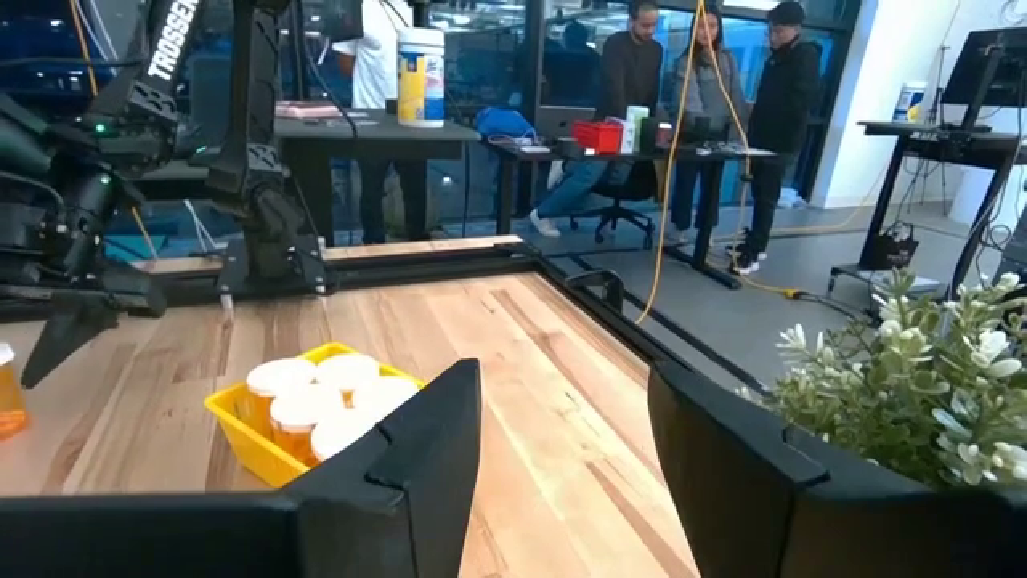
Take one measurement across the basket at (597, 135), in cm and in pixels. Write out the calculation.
True size: about 24.6 cm
Edge pixels: (573, 136), (619, 138)
Apparent size = sqrt((619 - 573)^2 + (138 - 136)^2) = 46 px
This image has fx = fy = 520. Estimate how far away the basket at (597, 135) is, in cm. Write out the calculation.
Distance = focal length * true size / apparent size = 520 * 24.6 / 46 = 278.1 cm
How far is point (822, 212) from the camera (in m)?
4.299
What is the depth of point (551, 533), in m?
0.342
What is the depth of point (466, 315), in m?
0.639
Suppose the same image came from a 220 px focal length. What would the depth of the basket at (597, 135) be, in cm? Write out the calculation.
Distance = focal length * true size / apparent size = 220 * 24.6 / 46 = 117.7 cm
